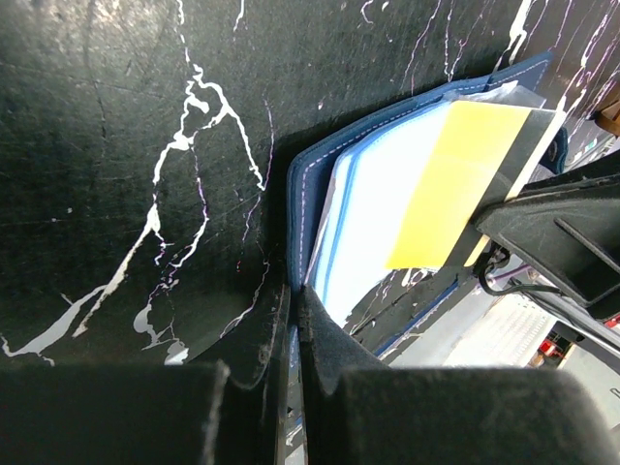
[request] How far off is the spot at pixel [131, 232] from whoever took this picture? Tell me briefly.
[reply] Somewhere near 9.0 centimeters.
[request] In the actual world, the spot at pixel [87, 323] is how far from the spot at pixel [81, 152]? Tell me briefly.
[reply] Approximately 4.4 centimeters.
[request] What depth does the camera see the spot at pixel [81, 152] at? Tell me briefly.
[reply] The depth is 7.2 centimeters.
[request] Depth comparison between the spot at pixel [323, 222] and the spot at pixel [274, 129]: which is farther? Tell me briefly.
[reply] Probably the spot at pixel [323, 222].
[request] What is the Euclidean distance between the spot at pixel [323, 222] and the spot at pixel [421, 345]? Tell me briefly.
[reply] Roughly 38.6 centimeters.
